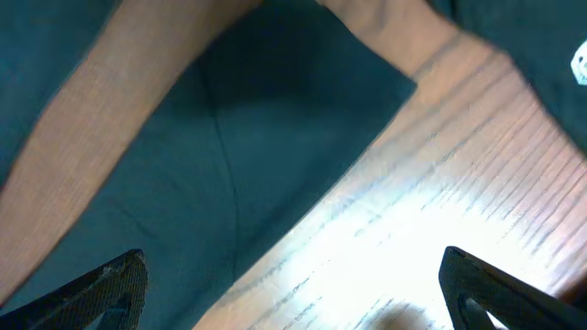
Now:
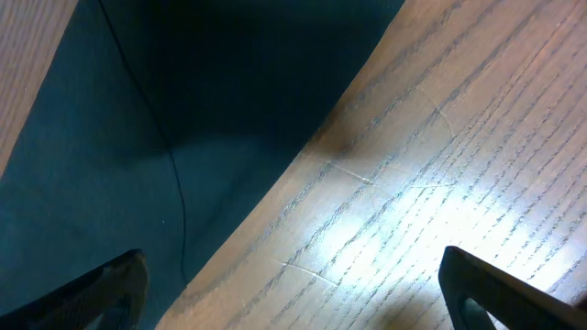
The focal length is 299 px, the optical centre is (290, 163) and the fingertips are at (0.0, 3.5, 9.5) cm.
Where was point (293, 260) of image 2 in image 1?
[318, 270]
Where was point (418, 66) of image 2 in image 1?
[420, 136]
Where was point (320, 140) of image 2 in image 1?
[347, 181]
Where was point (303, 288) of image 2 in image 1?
[322, 293]
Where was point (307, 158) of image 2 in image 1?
[336, 194]
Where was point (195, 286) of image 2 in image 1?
[238, 284]
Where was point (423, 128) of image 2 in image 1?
[421, 181]
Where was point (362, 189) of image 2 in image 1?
[374, 220]
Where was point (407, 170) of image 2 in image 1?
[408, 208]
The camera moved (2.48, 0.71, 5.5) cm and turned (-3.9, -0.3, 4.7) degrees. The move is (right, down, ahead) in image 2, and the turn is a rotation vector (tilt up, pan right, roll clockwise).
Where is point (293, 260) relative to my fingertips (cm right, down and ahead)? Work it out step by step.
In image 1: (318, 270)
Lens distortion: small
Without the rotation = (318, 270) rotated by (3.9, 0.3, -4.7) degrees = (327, 245)
Parallax in x = 327 - 293 = 34 px
Pixels from centre = 327 - 290 = 37 px
Depth = (focal length * move right - pixels from centre * move ahead) / parallax = (299 * 2.48 - 37 * 5.5) / 34 = (741.52 - 203.5) / 34 = 538.02 / 34 = 15.8 cm
Right of the camera = (x - centre x) * depth / focal length = (293 - 290) * 15.8 / 299 = 0.2 cm
Down from the camera = (y - centre y) * depth / focal length = (260 - 163) * 15.8 / 299 = 5.1 cm
Offset = (right, down, depth) - fingertips = (0.2, 5.1, 15.8) - (0.0, 3.5, 9.5) = (0.2, 1.6, 6.3) cm
Would closing now pinch that exact spot? no
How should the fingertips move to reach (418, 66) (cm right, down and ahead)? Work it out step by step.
In image 1: (420, 136)
Lens distortion: small
Without the rotation = (420, 136) rotated by (3.9, 0.3, -4.7) degrees = (420, 104)
Parallax in y = 104 - 66 = 38 px
Pixels from centre = 104 - 163 = -59 px
Depth = (focal length * move down - pixels from centre * move ahead) / parallax = (299 * 0.71 - (-59) * 5.5) / 38 = (212.29 - (-324.5)) / 38 = 536.79 / 38 = 14.1 cm
Right of the camera = (x - centre x) * depth / focal length = (418 - 290) * 14.1 / 299 = 6.0 cm
Down from the camera = (y - centre y) * depth / focal length = (66 - 163) * 14.1 / 299 = -4.6 cm
Offset = (right, down, depth) - fingertips = (6.0, -4.6, 14.1) - (0.0, 3.5, 9.5) = (6.0, -8.1, 4.6) cm
Would closing now pinch that exact spot? no
